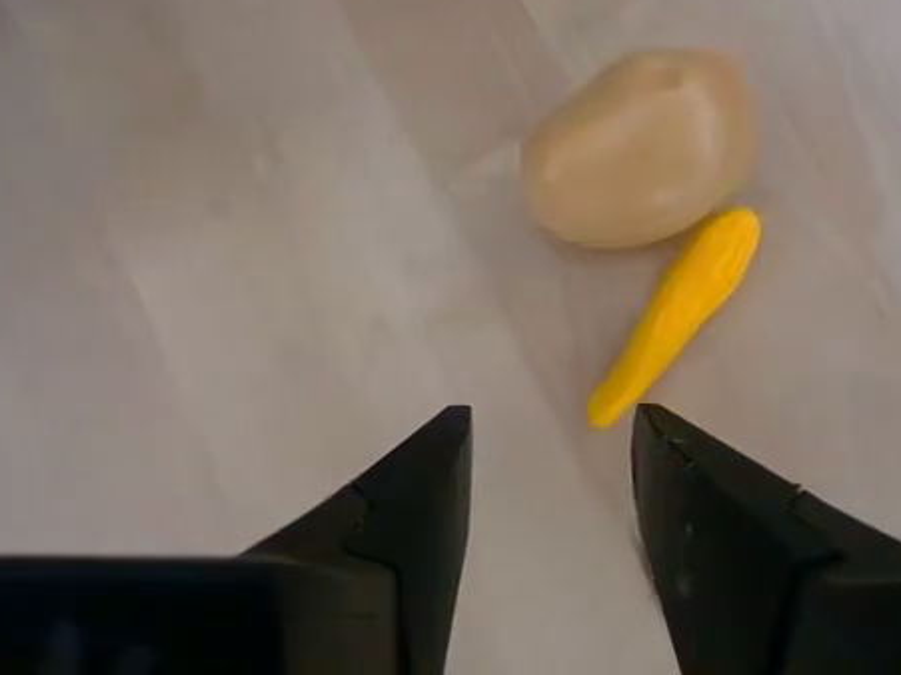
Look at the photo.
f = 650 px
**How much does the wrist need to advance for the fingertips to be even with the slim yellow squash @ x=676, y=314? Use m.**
0.056

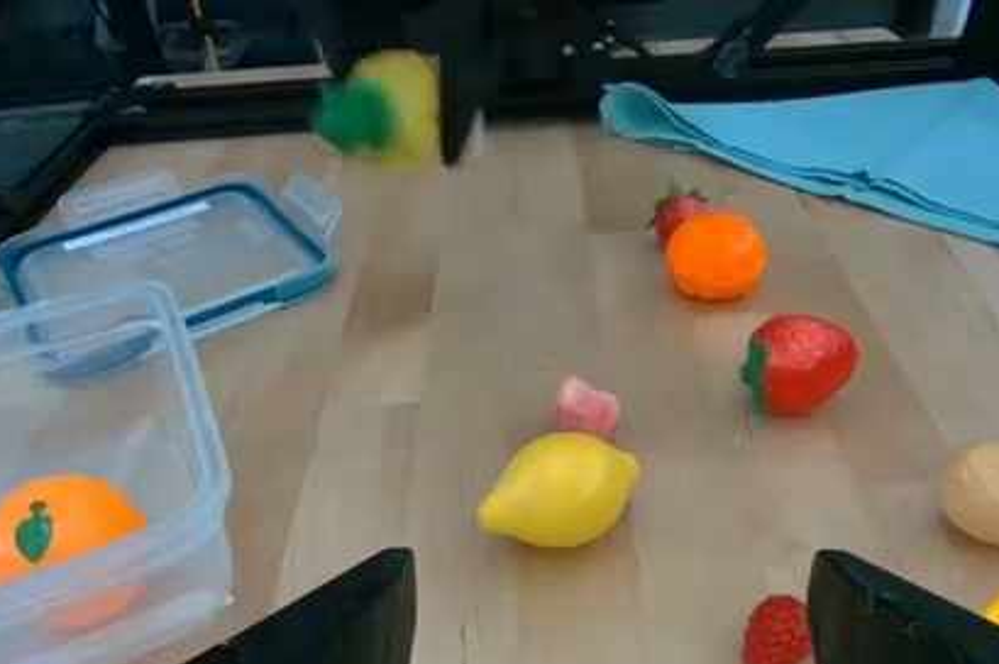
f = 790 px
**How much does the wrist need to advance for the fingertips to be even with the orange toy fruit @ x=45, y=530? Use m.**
0.140

